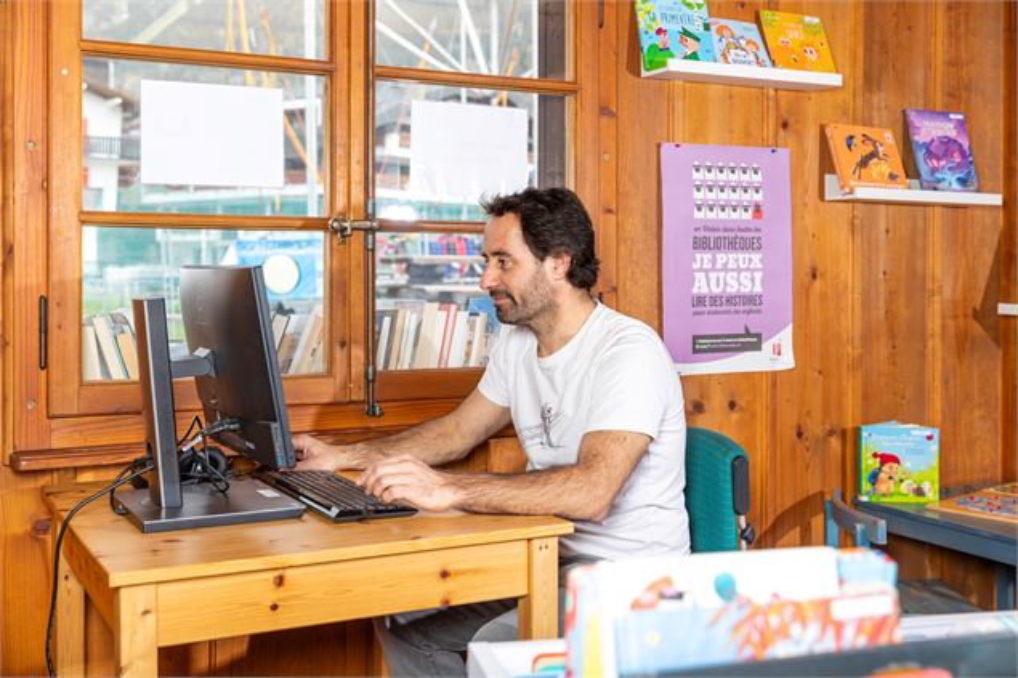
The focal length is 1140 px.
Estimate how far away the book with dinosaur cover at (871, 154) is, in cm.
325.4
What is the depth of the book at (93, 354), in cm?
248.2
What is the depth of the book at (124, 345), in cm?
251.6
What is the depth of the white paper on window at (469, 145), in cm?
284.4
